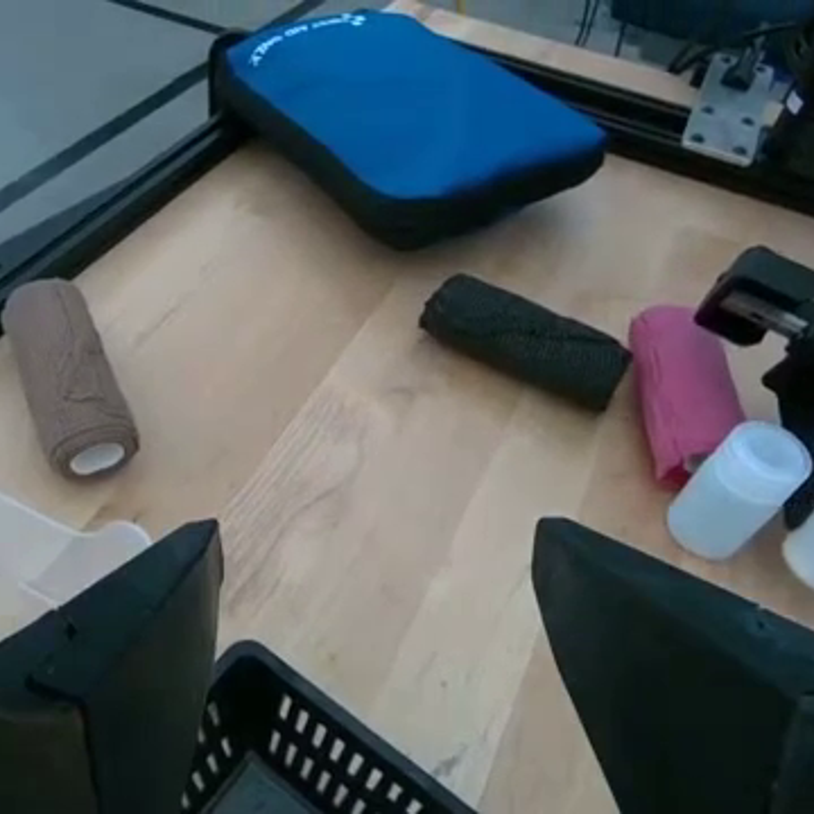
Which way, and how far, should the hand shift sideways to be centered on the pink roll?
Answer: 6.5 inches to the right
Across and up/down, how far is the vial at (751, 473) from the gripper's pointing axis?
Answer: 6.3 inches to the right / 2.5 inches down
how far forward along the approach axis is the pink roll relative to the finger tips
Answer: 8.8 inches
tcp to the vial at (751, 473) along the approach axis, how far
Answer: 6.5 inches
